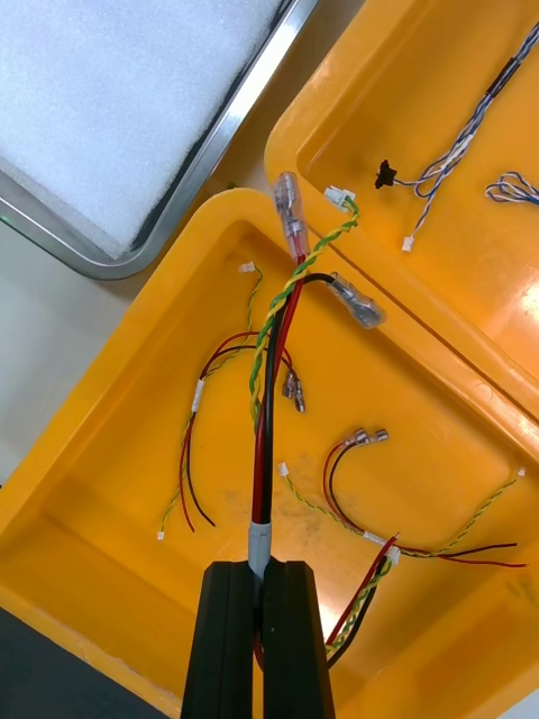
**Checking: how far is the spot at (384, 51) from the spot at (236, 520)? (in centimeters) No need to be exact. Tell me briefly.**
The real-world distance between the spot at (384, 51) and the spot at (236, 520) is approximately 30 cm.

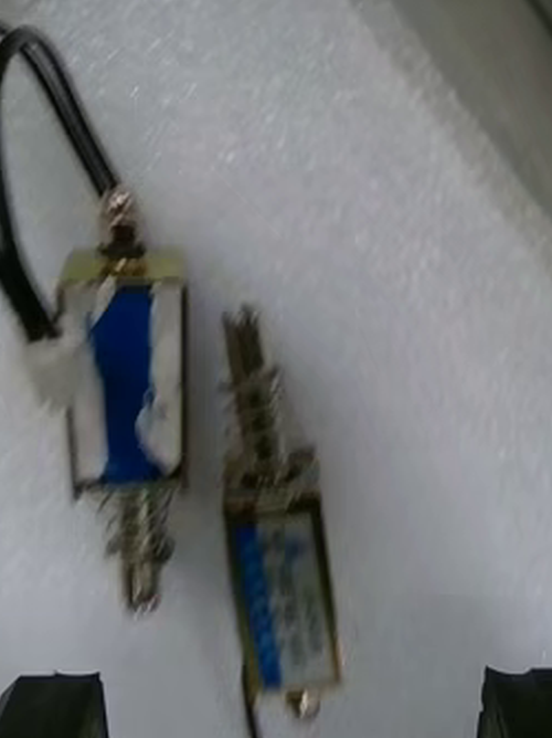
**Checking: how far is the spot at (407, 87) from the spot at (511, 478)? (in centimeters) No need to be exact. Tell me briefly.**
The real-world distance between the spot at (407, 87) and the spot at (511, 478) is approximately 6 cm.

